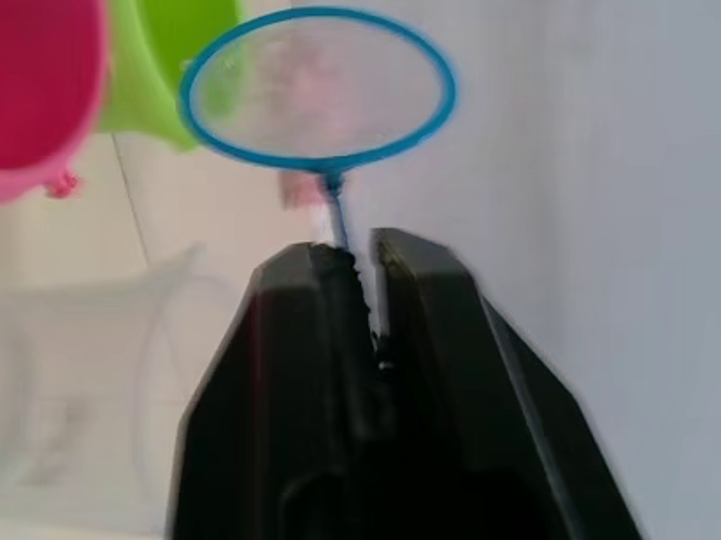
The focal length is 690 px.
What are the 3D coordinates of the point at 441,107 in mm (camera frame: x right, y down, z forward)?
(21, -42, 179)

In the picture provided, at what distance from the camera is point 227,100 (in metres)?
0.179

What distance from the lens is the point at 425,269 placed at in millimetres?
75

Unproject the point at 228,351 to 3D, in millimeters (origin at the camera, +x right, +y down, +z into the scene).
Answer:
(-13, 8, 68)

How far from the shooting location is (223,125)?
174 millimetres

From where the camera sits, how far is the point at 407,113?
17.7 cm

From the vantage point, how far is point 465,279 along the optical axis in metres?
0.074

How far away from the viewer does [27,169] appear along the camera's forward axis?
0.578 ft

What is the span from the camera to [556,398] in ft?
0.221

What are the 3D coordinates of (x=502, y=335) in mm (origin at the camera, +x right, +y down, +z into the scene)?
(14, 6, 70)

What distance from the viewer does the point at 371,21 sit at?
205 millimetres

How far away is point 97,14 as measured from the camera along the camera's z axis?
0.686 ft
